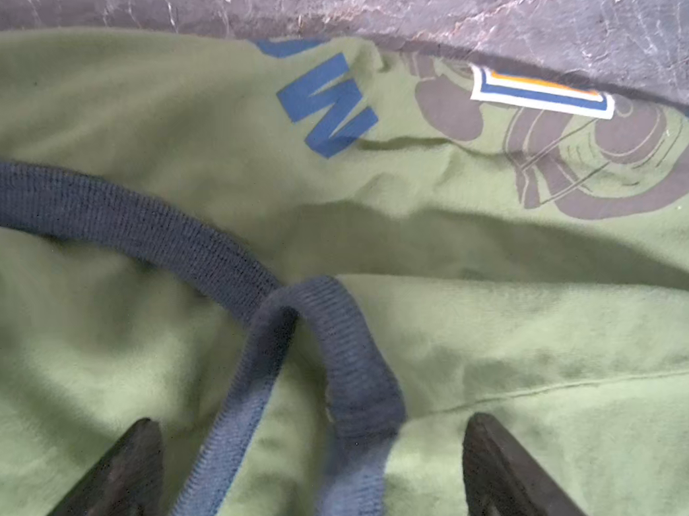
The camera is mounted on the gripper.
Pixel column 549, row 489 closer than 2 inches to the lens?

No

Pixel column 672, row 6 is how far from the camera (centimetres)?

The camera is separated from pixel column 672, row 6 by 20.2 centimetres.

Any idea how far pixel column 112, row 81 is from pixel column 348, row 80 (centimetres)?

Between pixel column 112, row 81 and pixel column 348, row 80, the distance is 7.9 centimetres.

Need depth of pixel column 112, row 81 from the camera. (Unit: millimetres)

Measured from the camera, pixel column 112, row 81 is 130 millimetres away.

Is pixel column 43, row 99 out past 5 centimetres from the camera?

Yes

